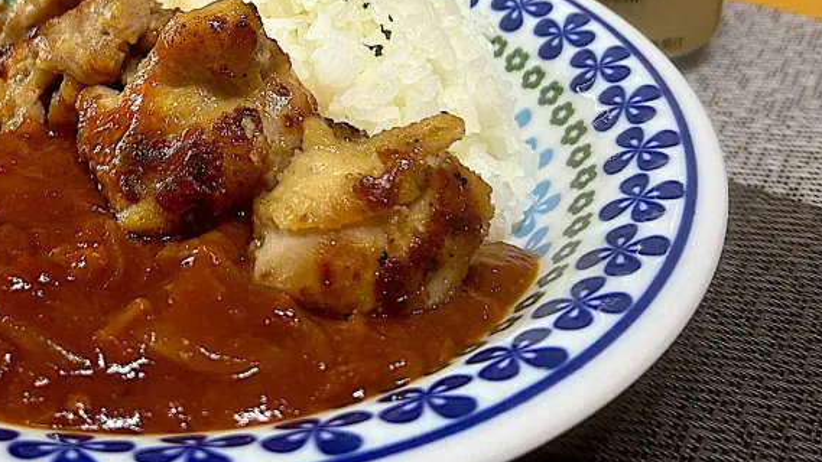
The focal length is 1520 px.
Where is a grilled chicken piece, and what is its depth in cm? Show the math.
Pixel: (370, 220)
Edges: (252, 254), (486, 185)
Size in pixels = sqrt((486 - 252)^2 + (254 - 185)^2) = 244 px
Actual size ≈ 5.1 cm
Depth = focal length * actual size / size in pixels = 1520 * 5.1 / 244 = 31.8 cm
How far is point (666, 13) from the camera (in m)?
0.417
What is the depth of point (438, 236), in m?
0.315
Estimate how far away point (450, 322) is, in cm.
31.1
